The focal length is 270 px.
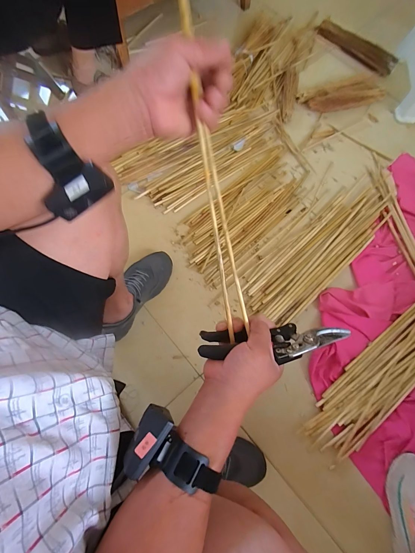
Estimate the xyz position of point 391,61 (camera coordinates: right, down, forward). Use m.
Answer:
(0.669, -0.784, 0.975)

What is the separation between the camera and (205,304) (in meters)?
0.794

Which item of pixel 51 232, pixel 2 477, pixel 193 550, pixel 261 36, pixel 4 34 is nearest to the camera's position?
pixel 2 477

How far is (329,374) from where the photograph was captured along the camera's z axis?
2.359ft

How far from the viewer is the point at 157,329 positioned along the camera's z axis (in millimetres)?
764

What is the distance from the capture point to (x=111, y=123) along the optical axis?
292mm

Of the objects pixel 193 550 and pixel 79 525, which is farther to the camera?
pixel 193 550

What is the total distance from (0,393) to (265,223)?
30.40 inches

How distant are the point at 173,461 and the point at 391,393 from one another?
669 millimetres

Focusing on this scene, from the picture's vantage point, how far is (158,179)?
889 millimetres

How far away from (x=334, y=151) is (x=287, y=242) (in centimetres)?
39.4

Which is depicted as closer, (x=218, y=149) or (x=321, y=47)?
(x=218, y=149)

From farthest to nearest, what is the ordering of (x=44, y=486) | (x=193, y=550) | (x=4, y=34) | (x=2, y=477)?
(x=4, y=34) > (x=193, y=550) > (x=44, y=486) > (x=2, y=477)

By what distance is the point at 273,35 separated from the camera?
3.500 ft

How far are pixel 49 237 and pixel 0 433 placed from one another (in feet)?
0.718

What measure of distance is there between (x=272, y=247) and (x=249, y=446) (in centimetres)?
54.6

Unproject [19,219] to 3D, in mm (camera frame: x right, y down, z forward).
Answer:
(-210, -63, 300)

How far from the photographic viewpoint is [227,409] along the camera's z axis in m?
0.304

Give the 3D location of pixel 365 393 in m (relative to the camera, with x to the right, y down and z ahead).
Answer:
(0.413, 0.306, 0.701)

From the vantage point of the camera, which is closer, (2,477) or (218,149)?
(2,477)

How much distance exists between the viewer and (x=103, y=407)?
12.84 inches

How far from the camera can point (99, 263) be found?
15.76 inches

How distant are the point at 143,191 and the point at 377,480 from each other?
1.023 m
